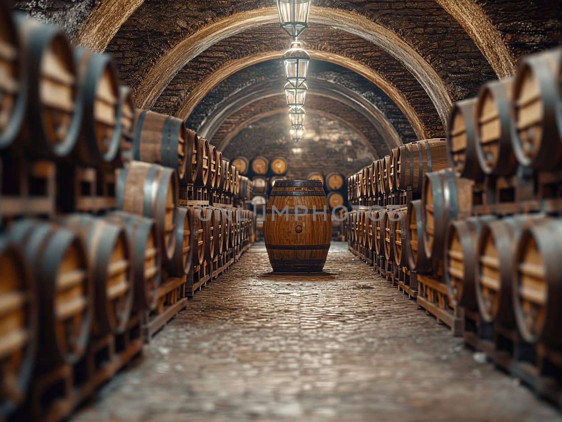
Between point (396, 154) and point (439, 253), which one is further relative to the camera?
point (396, 154)

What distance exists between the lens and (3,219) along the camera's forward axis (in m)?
2.40

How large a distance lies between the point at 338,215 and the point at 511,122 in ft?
55.1

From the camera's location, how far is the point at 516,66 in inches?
260

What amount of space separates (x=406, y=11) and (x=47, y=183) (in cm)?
763

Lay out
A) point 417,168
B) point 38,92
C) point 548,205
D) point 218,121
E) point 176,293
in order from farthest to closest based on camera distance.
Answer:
1. point 218,121
2. point 417,168
3. point 176,293
4. point 548,205
5. point 38,92

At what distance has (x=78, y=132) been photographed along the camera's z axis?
2771mm

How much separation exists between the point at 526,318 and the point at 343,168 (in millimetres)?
18949

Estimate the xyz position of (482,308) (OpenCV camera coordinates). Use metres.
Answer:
(1.12, 0.54, 3.36)

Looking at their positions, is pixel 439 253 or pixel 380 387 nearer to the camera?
pixel 380 387

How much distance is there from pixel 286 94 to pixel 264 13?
55.6 inches

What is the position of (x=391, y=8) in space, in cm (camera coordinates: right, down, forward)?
(168, -306, 917)

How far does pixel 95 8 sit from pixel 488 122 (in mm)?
4282

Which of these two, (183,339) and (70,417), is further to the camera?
(183,339)

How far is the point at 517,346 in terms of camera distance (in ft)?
10.1

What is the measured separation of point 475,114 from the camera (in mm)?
3632

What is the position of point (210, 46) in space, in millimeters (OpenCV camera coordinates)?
(-1372, -3209, 11934)

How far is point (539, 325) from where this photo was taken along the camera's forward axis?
2701 mm

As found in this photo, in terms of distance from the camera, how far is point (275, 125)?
21.5 m

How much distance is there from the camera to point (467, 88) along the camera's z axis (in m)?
9.07

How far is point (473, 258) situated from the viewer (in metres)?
3.56

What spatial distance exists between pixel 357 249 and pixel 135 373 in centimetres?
836

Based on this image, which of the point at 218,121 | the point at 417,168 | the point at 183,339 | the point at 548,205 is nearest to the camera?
the point at 548,205
